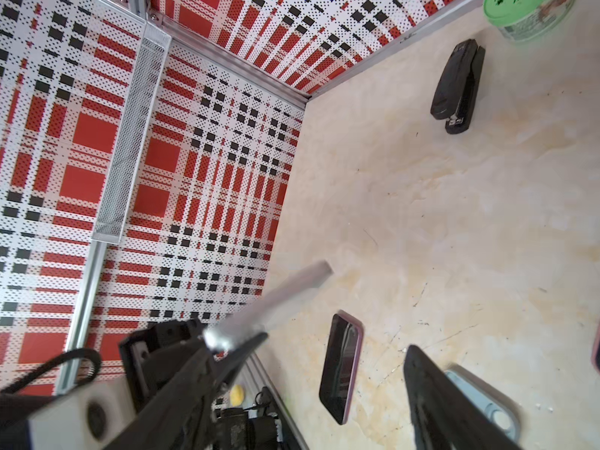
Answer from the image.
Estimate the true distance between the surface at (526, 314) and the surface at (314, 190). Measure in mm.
451
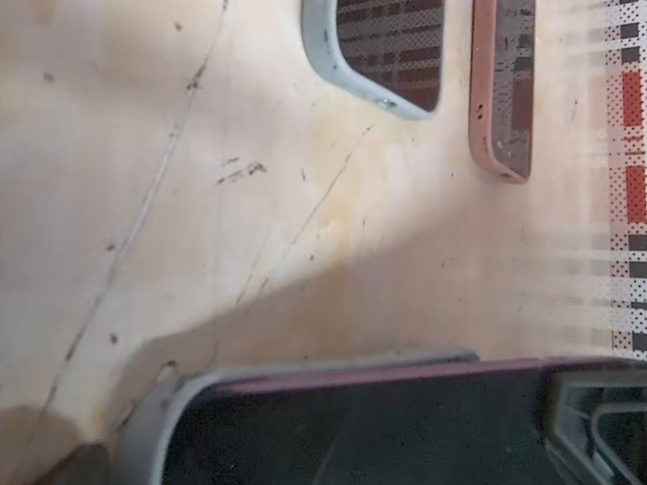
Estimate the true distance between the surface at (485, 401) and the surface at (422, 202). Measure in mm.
84
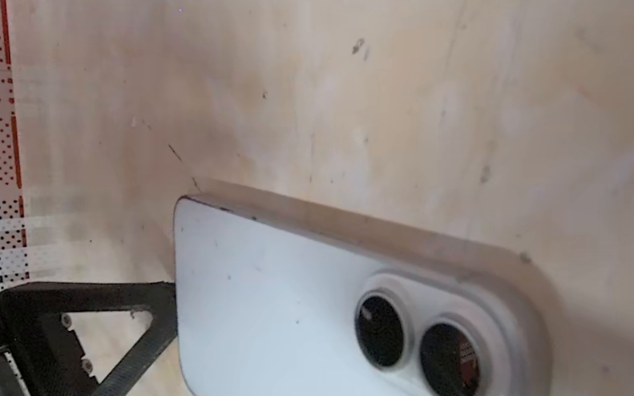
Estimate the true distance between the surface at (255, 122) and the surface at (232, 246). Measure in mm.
36
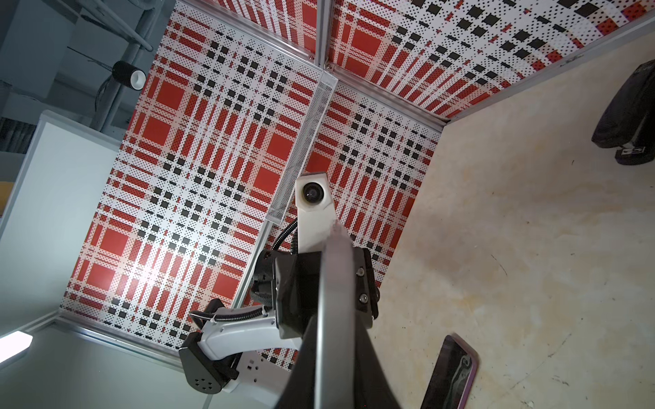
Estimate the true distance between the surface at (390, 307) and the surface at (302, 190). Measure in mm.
546
